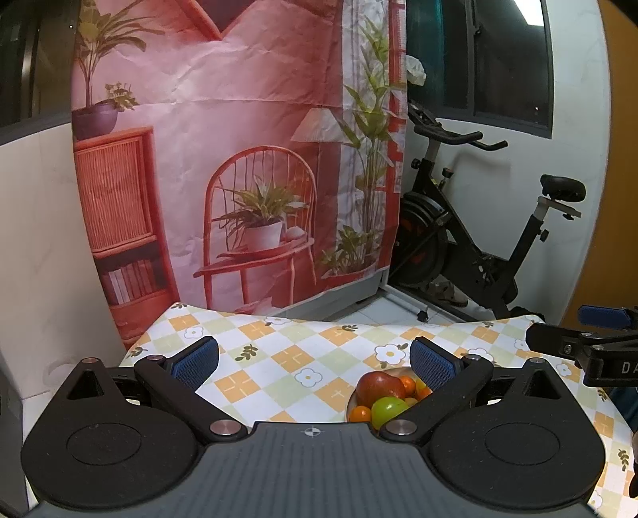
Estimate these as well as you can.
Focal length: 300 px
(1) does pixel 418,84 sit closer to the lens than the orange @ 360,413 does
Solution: no
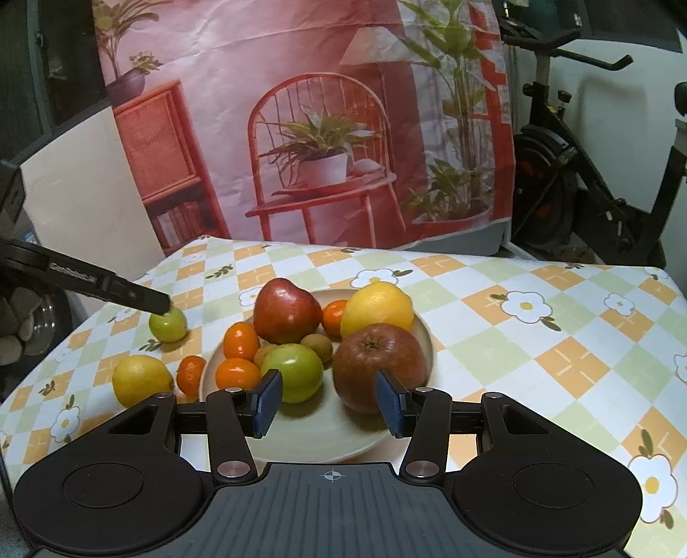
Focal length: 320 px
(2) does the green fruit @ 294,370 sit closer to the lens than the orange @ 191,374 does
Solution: yes
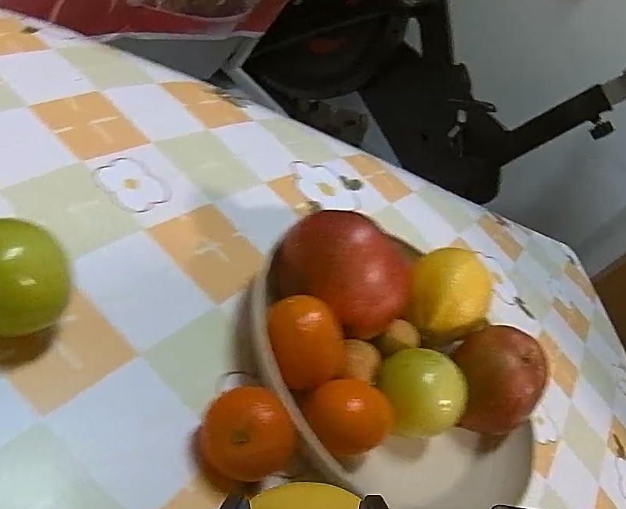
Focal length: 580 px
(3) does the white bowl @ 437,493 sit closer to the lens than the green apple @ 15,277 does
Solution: no
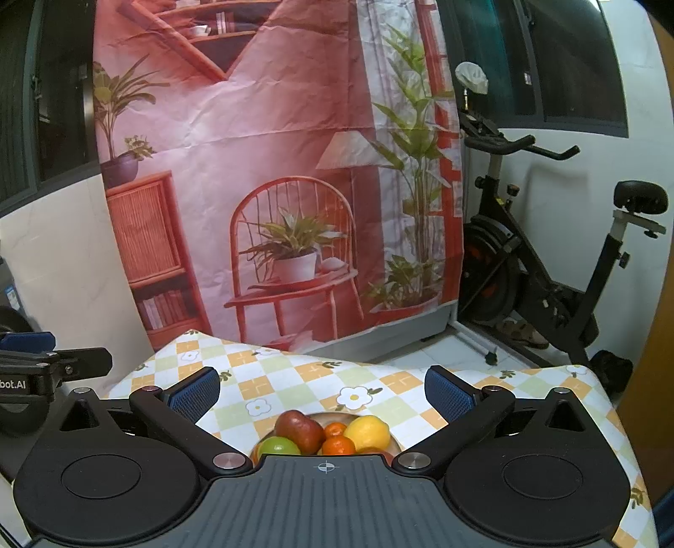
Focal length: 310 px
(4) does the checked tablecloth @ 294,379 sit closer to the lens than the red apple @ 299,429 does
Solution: no
